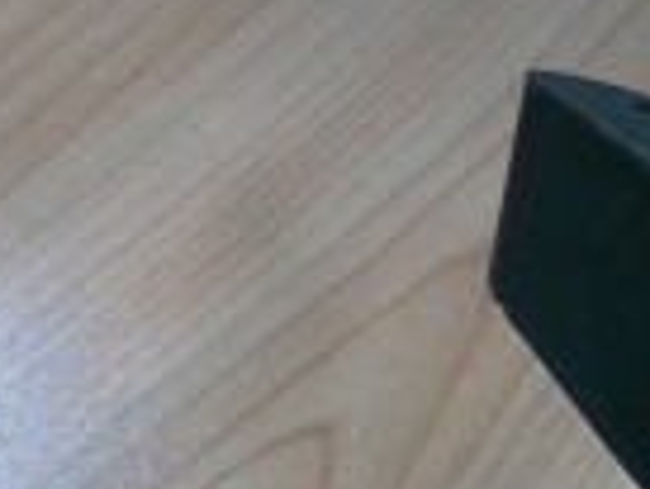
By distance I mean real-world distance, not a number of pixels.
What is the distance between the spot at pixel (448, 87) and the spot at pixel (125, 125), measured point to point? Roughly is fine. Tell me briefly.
Close to 2 inches.
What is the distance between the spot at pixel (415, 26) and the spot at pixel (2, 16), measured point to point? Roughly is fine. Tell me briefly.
Close to 3 inches.
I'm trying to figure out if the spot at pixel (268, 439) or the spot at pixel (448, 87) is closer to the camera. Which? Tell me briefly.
The spot at pixel (268, 439) is closer.
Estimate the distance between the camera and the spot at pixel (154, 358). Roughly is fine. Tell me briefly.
That's 6 inches.
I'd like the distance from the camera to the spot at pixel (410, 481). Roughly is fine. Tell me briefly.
Looks like 6 inches.
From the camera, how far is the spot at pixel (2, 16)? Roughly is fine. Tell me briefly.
The depth is 6 inches.
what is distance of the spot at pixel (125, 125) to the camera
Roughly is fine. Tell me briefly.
6 inches.
